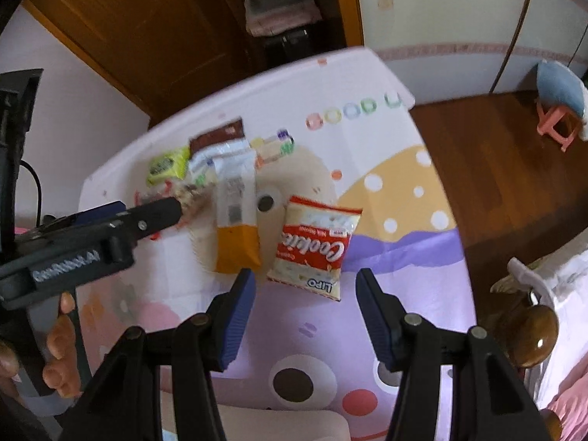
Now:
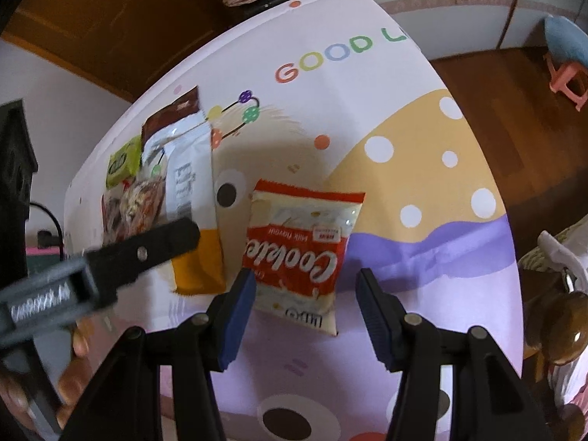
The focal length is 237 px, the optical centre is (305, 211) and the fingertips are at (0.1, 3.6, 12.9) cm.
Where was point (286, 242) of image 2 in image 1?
[311, 236]
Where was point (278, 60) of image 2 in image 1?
[307, 108]
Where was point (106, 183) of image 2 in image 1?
[147, 181]
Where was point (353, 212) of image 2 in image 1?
[355, 219]
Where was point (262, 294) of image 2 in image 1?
[291, 269]
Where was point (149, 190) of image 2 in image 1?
[197, 192]
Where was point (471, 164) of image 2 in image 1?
[433, 195]
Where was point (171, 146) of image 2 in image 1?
[220, 162]
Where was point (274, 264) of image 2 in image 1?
[302, 250]
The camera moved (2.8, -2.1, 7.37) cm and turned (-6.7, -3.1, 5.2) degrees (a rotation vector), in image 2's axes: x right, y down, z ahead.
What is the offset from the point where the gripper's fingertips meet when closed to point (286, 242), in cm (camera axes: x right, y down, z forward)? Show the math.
Match in image 1: (311, 236)
Lens distortion: small
Without the rotation = (311, 236) rotated by (6.7, 3.1, -5.2) degrees = (325, 207)
Shift in x = 325 − 286 = 39 px
Pixels from centre = 325 − 305 = 20 px
Depth = (focal length × move right − pixels from centre × move ahead) ÷ shift = (237 × 2.8 − 20 × 7.37) ÷ 39 = (663.6 − 147.4) ÷ 39 = 516.2 ÷ 39 = 13.2 cm
Right of the camera = (x − centre x) × depth ÷ focal length = (286 − 305) × 13.2 ÷ 237 = -1.1 cm
Down from the camera = (y − centre y) × depth ÷ focal length = (242 − 211) × 13.2 ÷ 237 = 1.7 cm
From the fingertips = (right, down, depth) − fingertips = (-1.1, 1.7, 13.2) − (0.1, 3.6, 12.9) = (-1.2, -1.9, 0.3) cm
Would closing now pinch that exact spot? maybe
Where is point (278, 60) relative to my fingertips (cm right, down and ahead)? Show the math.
Match in image 1: (307, 108)
Lens distortion: too large to triangulate
Estimated depth ≈ 16.8 cm
Right of the camera ≈ -2.2 cm
Down from the camera ≈ -12.7 cm
From the fingertips = (right, down, depth) − fingertips = (-2.2, -12.7, 16.8) − (0.1, 3.6, 12.9) = (-2.3, -16.3, 3.9) cm
Would closing now pinch that exact spot? no
